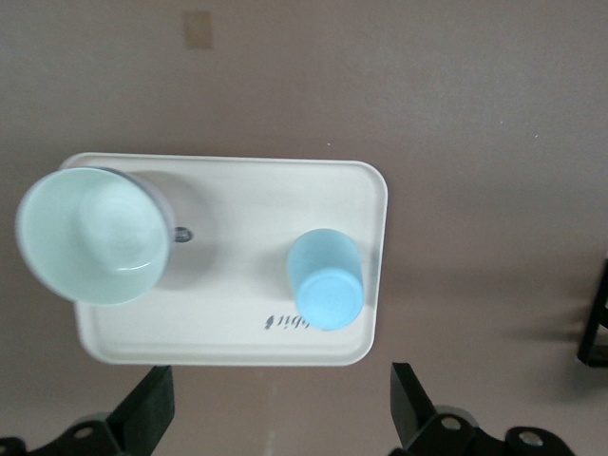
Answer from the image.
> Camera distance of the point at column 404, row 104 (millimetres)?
336 mm.
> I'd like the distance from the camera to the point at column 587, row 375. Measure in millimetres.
432 mm.
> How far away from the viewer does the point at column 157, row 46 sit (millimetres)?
314 mm.
